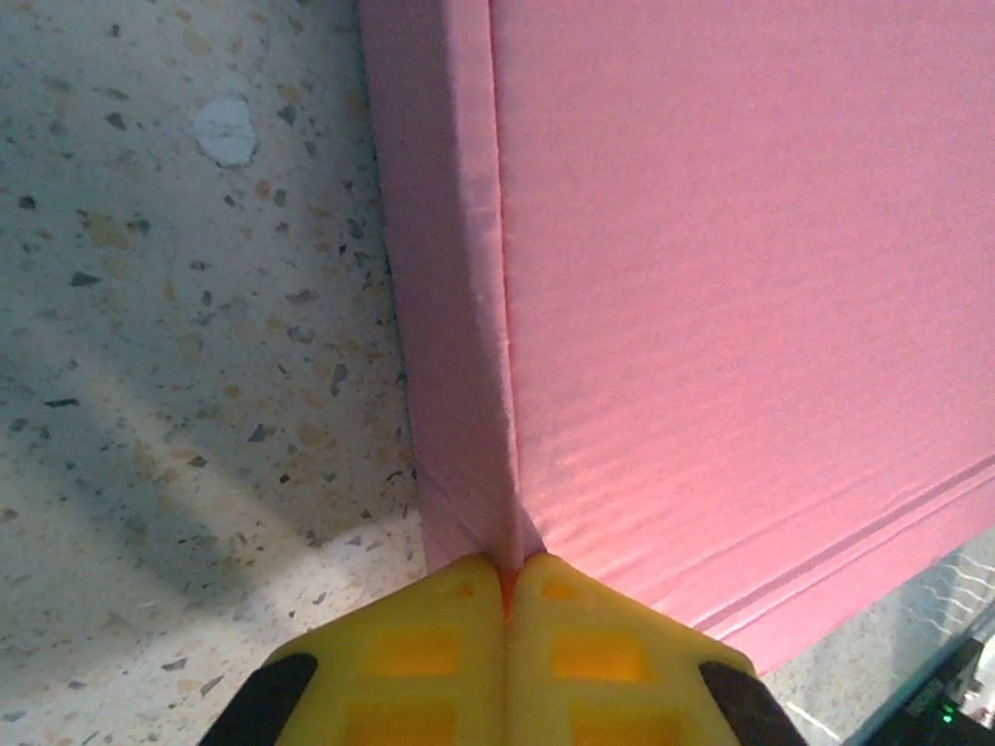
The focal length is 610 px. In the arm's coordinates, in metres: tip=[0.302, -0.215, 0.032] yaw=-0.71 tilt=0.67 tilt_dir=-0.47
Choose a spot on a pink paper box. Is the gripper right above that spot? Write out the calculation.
Pink paper box: pixel (692, 229)
Going straight down, the gripper lands at: (445, 541)
Gap right in the image: about 0.036 m
Gap up in the image: about 0.053 m
Image right, in the arm's axes = (cos(yaw), sin(yaw)) = (cos(-0.71), sin(-0.71)) = (0.758, -0.652)
Image up, in the arm's axes = (-sin(yaw), cos(yaw)) = (0.652, 0.758)
Move = gap right * image right + gap up * image up = 0.036 * (0.758, -0.652) + 0.053 * (0.652, 0.758) = (0.062, 0.017) m
New position = tip + move = (0.302, -0.215) + (0.062, 0.017) = (0.364, -0.198) m
Distance to move = sqrt(0.062^2 + 0.017^2) = 0.064 m
Lined up (within 0.02 m)? 0.064 >= 0.02, so no
